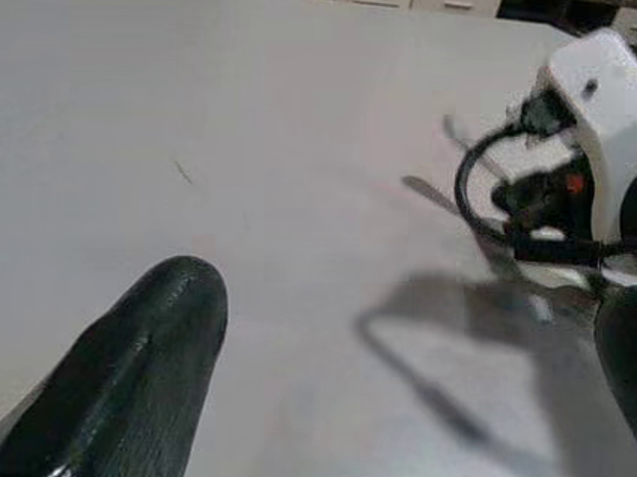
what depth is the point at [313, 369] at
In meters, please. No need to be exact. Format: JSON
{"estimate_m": 0.23}
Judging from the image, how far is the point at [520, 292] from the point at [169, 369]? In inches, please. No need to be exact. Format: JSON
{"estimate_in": 10}
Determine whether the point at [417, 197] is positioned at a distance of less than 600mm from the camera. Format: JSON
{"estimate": true}
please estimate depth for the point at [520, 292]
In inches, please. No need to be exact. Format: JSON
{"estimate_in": 12}
